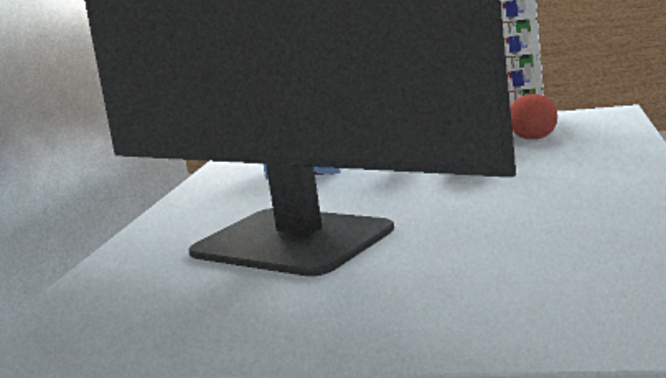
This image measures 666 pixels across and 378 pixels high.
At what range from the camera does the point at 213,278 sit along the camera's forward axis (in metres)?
0.949

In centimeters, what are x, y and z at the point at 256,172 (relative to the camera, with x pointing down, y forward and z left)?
(-2.8, 138.7, 12.9)

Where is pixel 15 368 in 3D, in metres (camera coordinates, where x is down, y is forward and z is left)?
(0.170, 0.793, 0.301)

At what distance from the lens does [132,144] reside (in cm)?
114.7

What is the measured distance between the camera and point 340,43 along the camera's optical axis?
0.891m

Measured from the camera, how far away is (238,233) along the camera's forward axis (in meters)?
1.059

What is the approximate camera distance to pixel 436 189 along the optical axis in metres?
1.162

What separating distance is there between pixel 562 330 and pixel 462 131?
8.82 inches

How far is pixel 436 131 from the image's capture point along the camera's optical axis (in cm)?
85.5

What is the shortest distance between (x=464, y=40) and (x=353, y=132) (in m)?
0.176

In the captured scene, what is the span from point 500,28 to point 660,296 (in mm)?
285

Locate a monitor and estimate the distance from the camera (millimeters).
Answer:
(305, 12), 905 millimeters

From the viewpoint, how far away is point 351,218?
1055 millimetres

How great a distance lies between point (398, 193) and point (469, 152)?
0.329 meters

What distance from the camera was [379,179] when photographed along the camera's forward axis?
4.096ft
